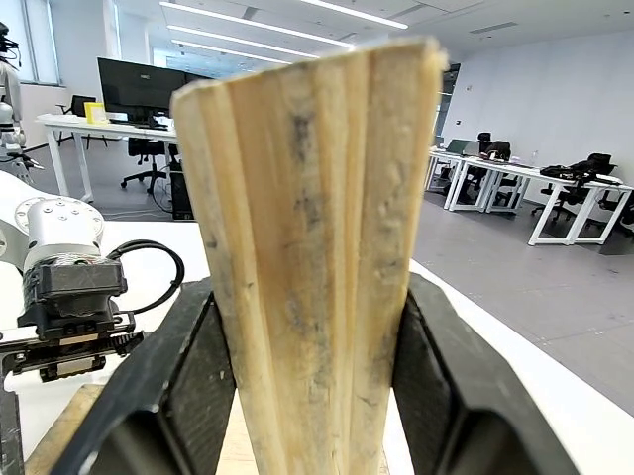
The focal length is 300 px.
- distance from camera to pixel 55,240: 9 inches.
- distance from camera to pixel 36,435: 9 inches.
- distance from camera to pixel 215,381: 3 inches.
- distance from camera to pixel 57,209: 10 inches.
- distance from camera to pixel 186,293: 3 inches.
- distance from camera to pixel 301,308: 3 inches.
